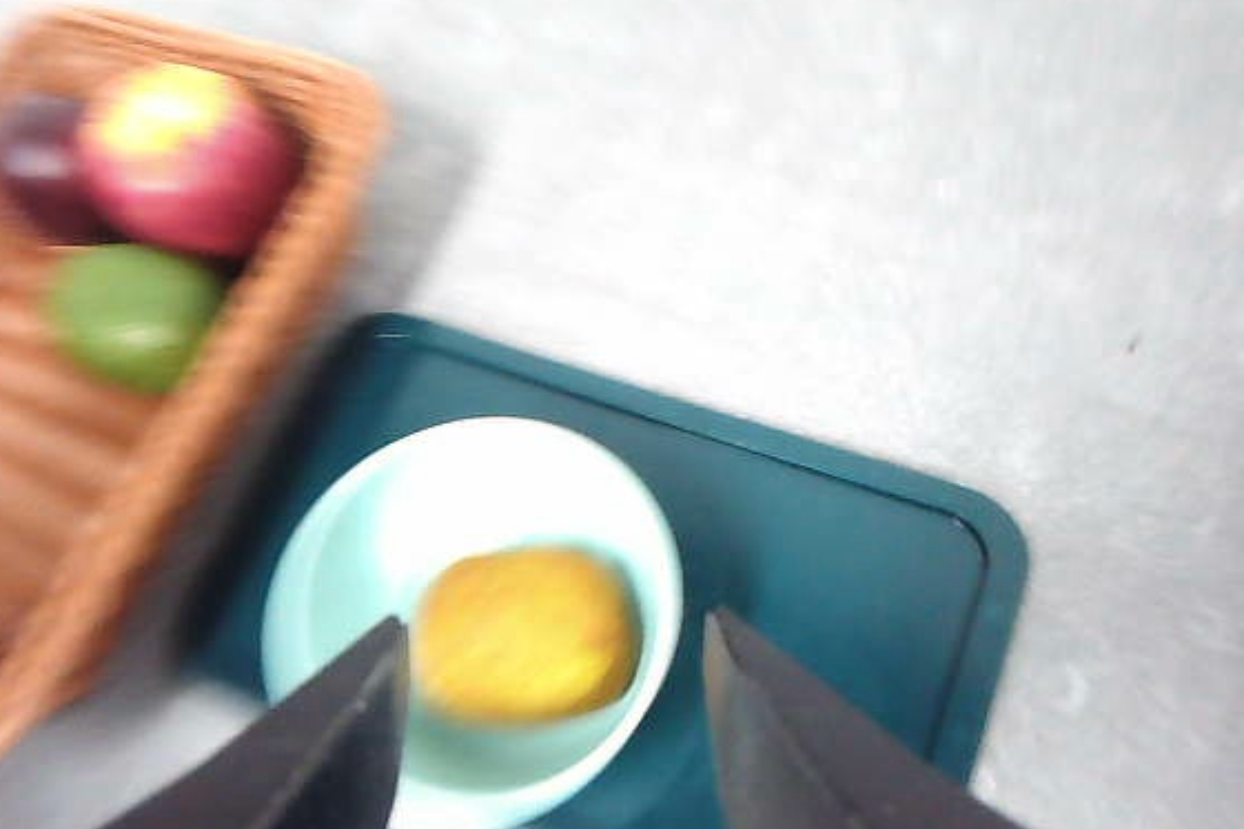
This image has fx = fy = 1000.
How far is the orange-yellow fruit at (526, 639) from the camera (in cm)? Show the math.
Real size ≈ 5.3 cm
Opposite edges: (526, 548), (526, 725)
Size in the image = 725 - 548 = 177 px
Depth = focal length * real size / size in the image = 1000 * 5.3 / 177 = 29.9 cm
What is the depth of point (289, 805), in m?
0.08
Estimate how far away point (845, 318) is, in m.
0.38
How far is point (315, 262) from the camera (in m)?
0.39
